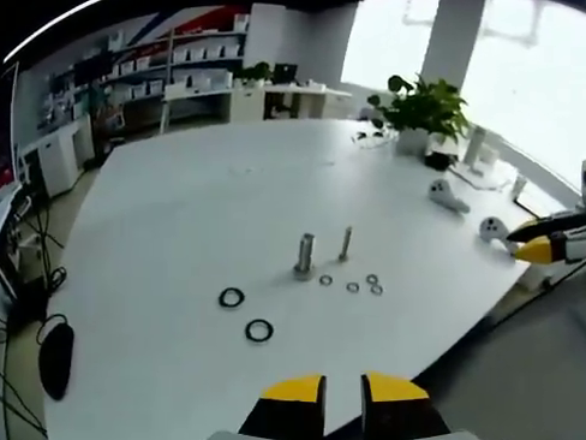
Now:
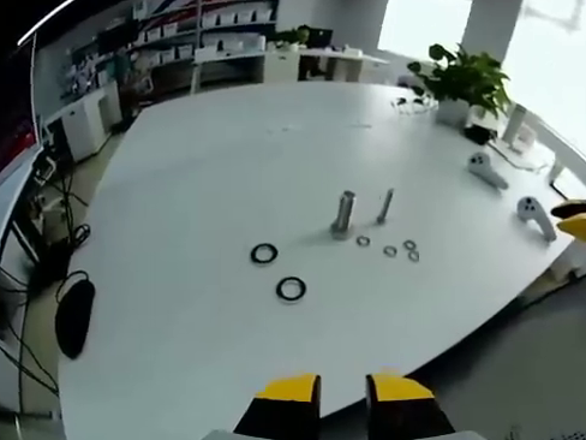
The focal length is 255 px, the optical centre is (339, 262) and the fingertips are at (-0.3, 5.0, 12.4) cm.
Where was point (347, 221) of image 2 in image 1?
[309, 262]
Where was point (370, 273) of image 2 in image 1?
[334, 310]
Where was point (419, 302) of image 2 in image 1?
[384, 333]
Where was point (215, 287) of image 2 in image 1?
[187, 332]
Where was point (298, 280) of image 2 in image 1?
[265, 322]
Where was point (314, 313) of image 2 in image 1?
[282, 352]
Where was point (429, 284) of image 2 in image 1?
[392, 315]
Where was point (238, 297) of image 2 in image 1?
[209, 341]
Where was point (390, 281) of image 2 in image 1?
[354, 316]
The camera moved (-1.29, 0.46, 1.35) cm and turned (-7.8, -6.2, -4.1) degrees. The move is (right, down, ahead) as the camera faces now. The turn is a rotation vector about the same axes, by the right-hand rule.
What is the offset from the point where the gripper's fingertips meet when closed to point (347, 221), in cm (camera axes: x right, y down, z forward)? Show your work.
Match in image 1: (309, 262)
Lens distortion: small
Without the rotation = (309, 262) rotated by (7.8, 6.2, 4.1) degrees = (338, 226)
Parallax in x = 338 − 347 = -9 px, too small to triangulate
Depth ≈ 33.5 cm
Right of the camera = (x − centre x) × depth ÷ focal length = (347 − 339) × 33.5 ÷ 255 = 1.1 cm
Down from the camera = (y − centre y) × depth ÷ focal length = (221 − 262) × 33.5 ÷ 255 = -5.4 cm
Offset = (right, down, depth) − fingertips = (1.1, -5.4, 33.5) − (-0.3, 5.0, 12.4) = (1.4, -10.4, 21.1) cm
Between the fingers? no
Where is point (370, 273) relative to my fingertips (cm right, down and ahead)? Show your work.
Match in image 1: (334, 310)
Lens distortion: small
Without the rotation = (334, 310) rotated by (7.8, 6.2, 4.1) degrees = (359, 275)
Parallax in x = 359 − 370 = -11 px
Pixels from centre = 359 − 339 = 20 px
Depth = (focal length × move right − pixels from centre × move ahead) ÷ parallax = (255 × (-1.29) − 20 × 1.35) ÷ (-11) = (-328.95 − 27) ÷ (-11) = -355.95 ÷ (-11) = 32.4 cm
Right of the camera = (x − centre x) × depth ÷ focal length = (370 − 339) × 32.4 ÷ 255 = 3.9 cm
Down from the camera = (y − centre y) × depth ÷ focal length = (273 − 262) × 32.4 ÷ 255 = 1.4 cm
Offset = (right, down, depth) − fingertips = (3.9, 1.4, 32.4) − (-0.3, 5.0, 12.4) = (4.2, -3.6, 20.0) cm
Between the fingers? no
